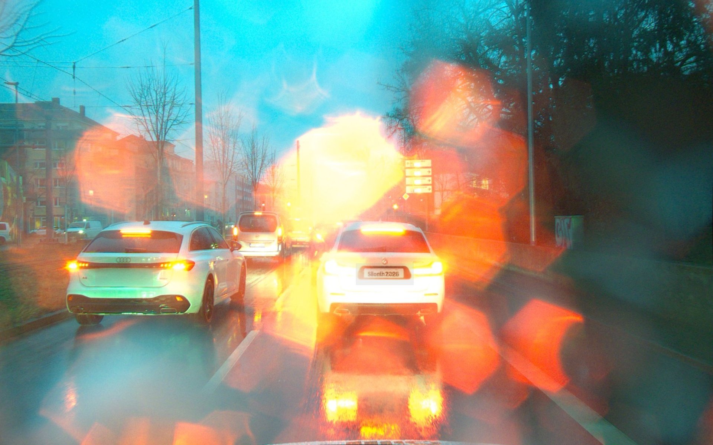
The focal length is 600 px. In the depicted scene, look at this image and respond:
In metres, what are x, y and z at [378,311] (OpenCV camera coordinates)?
(0.21, 1.15, 7.81)

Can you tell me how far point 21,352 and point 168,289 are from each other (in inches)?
69.1

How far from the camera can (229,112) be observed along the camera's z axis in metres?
29.1

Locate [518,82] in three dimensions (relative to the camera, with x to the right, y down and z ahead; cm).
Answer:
(525, -438, 2019)

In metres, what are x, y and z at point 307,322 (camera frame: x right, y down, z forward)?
(-0.71, 1.28, 7.76)

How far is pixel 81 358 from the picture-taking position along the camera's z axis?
7.46m

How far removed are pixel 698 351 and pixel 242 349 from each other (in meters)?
5.29

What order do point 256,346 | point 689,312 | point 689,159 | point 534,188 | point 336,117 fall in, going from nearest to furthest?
point 256,346
point 689,312
point 689,159
point 534,188
point 336,117

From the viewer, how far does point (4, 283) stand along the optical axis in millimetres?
13890

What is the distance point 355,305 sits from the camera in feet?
25.3

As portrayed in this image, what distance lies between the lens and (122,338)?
293 inches

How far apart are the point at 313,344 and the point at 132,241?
2641 millimetres

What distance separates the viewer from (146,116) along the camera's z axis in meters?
18.7

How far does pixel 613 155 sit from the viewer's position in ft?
40.6

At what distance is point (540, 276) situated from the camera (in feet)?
48.2

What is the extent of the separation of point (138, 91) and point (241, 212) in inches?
192

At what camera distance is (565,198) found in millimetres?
19161

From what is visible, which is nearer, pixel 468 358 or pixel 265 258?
pixel 468 358

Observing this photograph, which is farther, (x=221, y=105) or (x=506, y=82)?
(x=221, y=105)

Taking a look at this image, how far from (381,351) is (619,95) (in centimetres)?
741

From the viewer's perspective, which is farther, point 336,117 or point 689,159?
point 336,117

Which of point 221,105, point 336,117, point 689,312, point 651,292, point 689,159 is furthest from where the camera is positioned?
point 336,117

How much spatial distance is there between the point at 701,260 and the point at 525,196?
36.3ft
